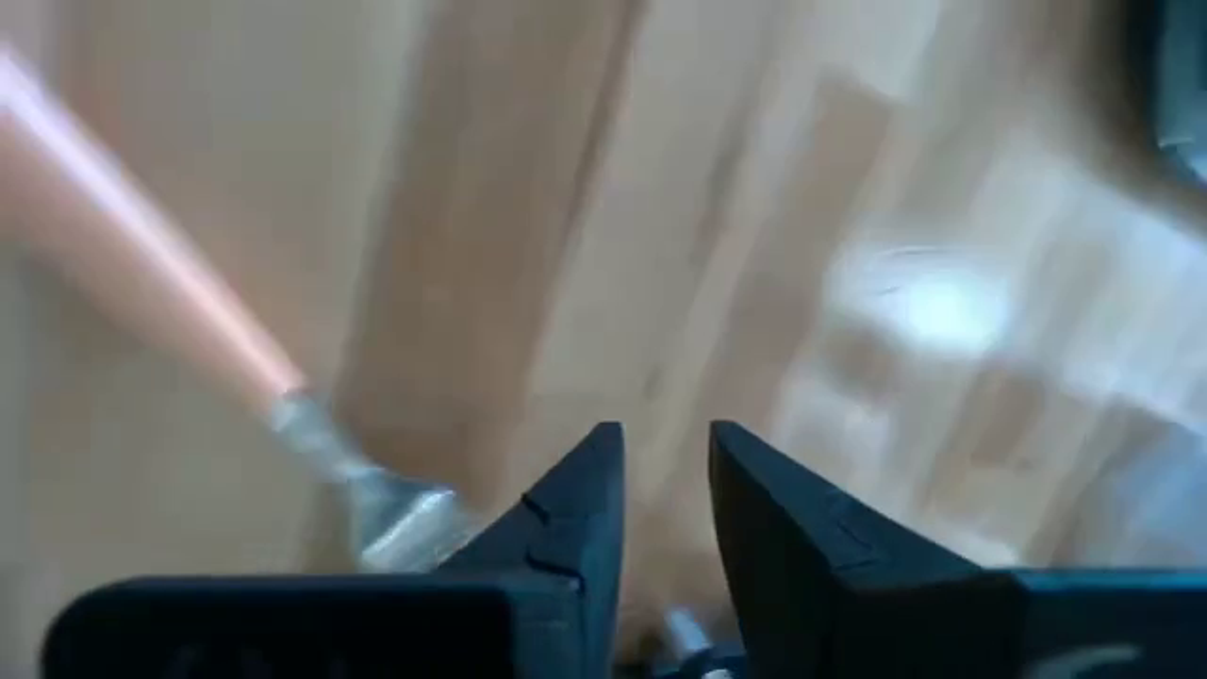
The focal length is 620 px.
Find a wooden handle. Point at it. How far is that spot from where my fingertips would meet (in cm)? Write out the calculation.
Where the fingertips would meet: at (675, 447), depth ≈ 10.9 cm
Wooden handle: at (95, 225), depth ≈ 10.7 cm
Ahead = object depth − fingertip depth = 10.7 − 10.9 = -0.2 cm
Right of the fingertips ≈ -10.2 cm
Down from the fingertips ≈ -3.9 cm
Straight-line distance = √(ahead² + right² + down²) = √((-0.2)² + (-10.2)² + (-3.9)²) = 10.9 cm
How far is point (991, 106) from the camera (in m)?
0.194
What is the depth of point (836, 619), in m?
0.059
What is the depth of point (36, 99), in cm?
9.8
